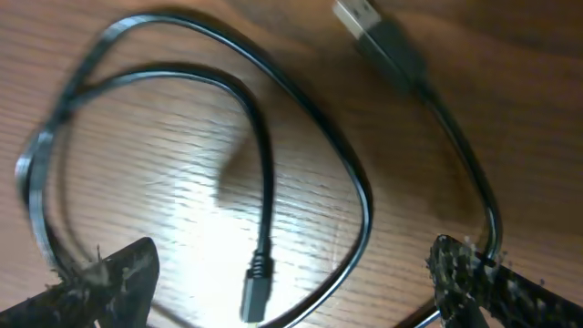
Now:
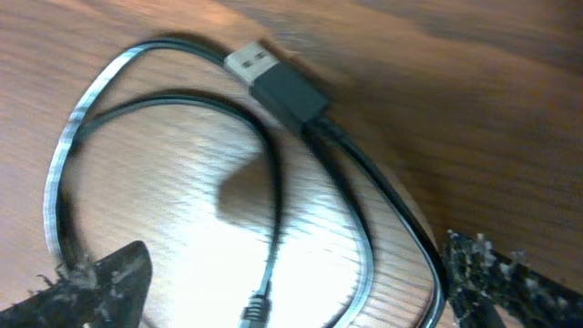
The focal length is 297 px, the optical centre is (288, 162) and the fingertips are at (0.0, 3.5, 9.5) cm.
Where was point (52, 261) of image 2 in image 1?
[46, 263]
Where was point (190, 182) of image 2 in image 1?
[187, 165]
